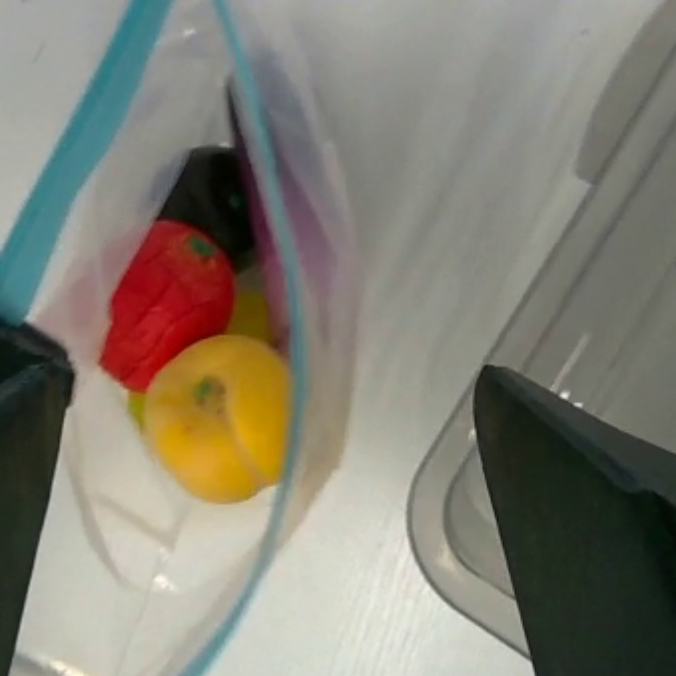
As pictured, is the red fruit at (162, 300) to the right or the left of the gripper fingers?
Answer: Left.
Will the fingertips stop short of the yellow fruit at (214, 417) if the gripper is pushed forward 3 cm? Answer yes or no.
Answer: Yes.
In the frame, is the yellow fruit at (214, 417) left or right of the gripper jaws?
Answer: Left.
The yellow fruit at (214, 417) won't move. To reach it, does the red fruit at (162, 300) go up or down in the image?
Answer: Down.
